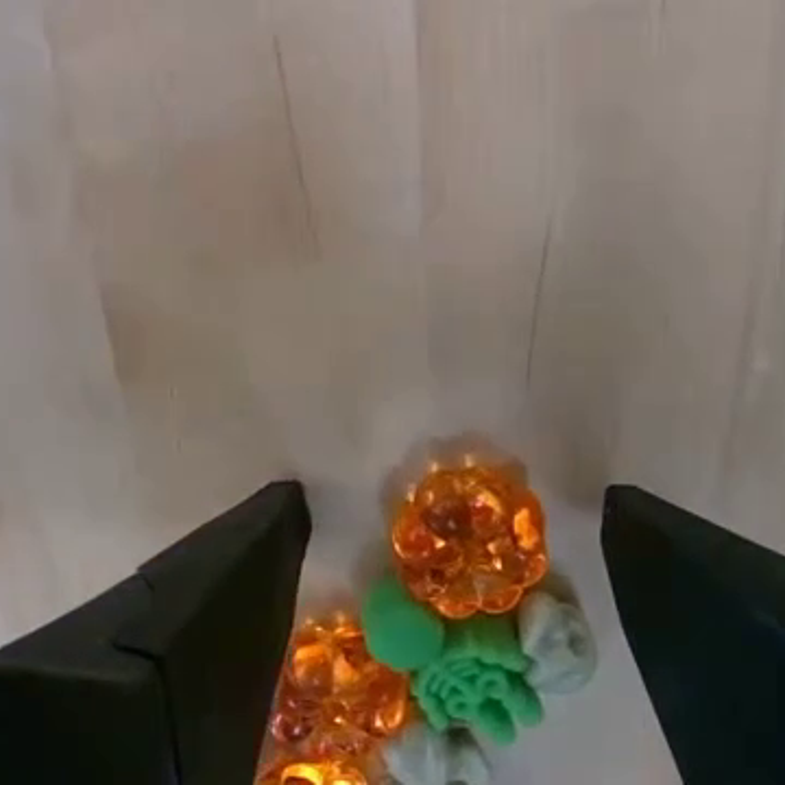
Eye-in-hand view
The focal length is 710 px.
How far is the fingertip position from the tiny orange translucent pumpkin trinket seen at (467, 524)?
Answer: 0.6 cm
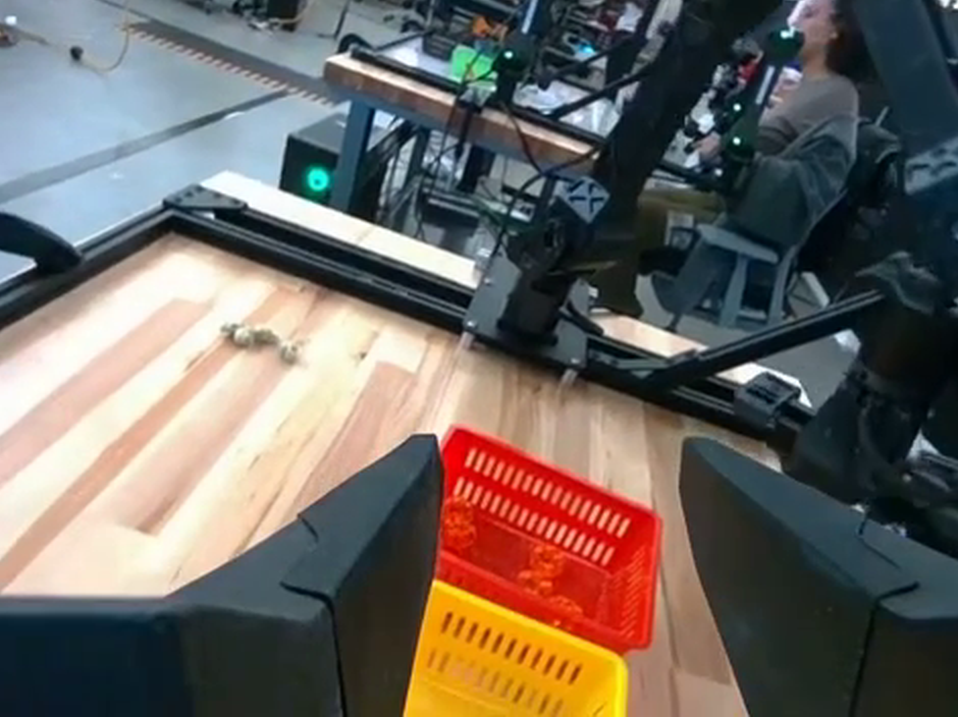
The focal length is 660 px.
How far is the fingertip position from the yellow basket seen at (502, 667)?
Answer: 27.5 cm
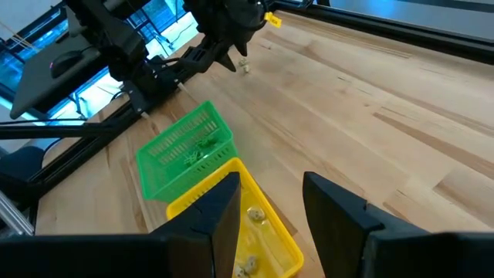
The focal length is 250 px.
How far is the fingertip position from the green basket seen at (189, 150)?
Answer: 35.1 cm
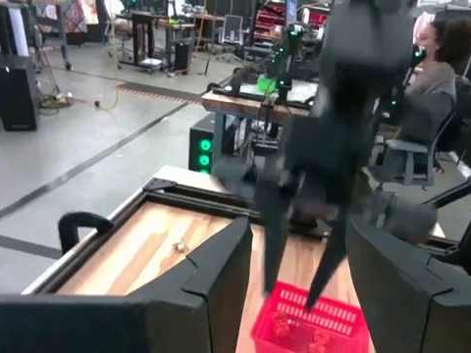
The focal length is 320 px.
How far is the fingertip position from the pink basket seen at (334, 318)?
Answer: 43.1 cm
